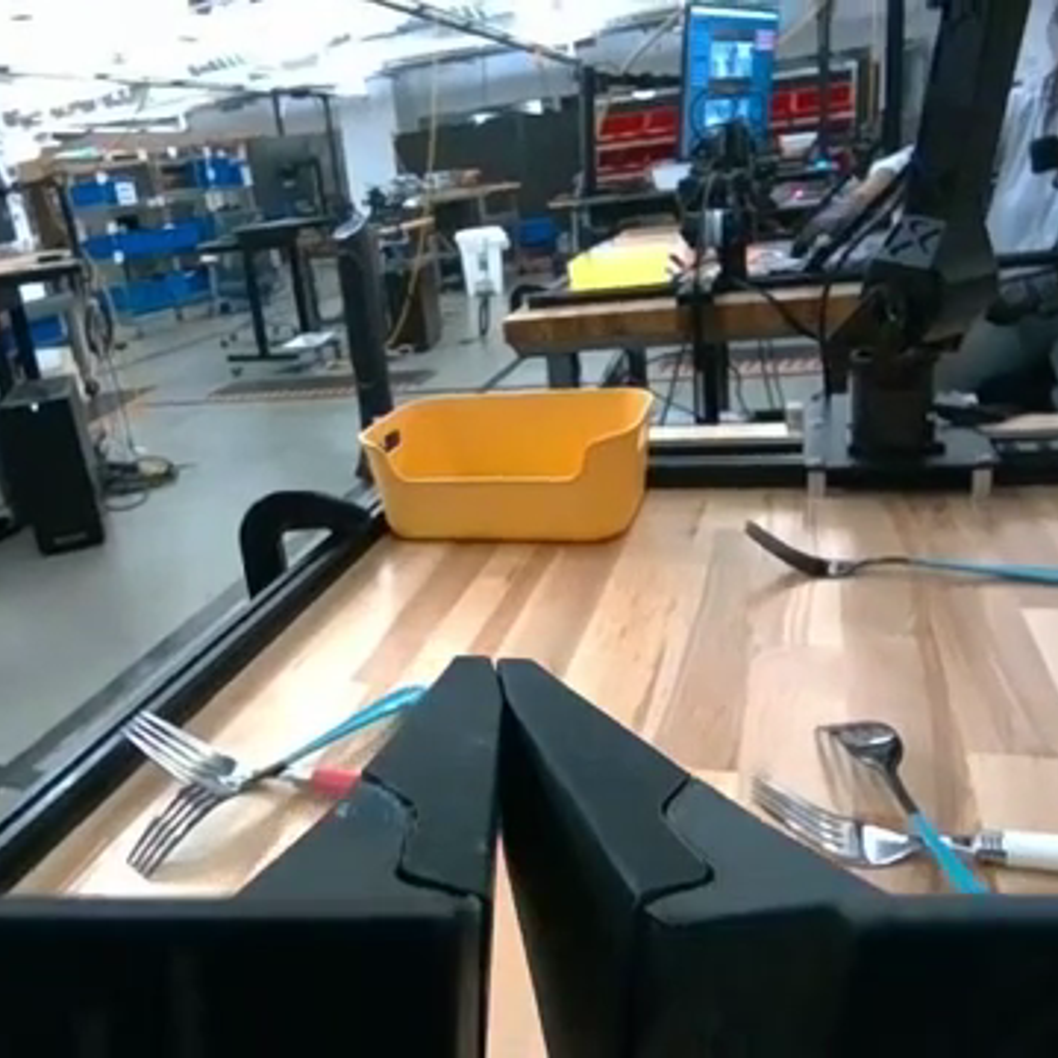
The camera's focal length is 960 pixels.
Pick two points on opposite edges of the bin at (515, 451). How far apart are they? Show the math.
Physical size ≈ 19.8 cm
Opposite edges: (368, 464), (645, 464)
Size in the image = 645 − 368 = 277 px
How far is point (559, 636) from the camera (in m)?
0.544
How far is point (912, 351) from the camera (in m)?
0.664
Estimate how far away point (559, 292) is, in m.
1.907
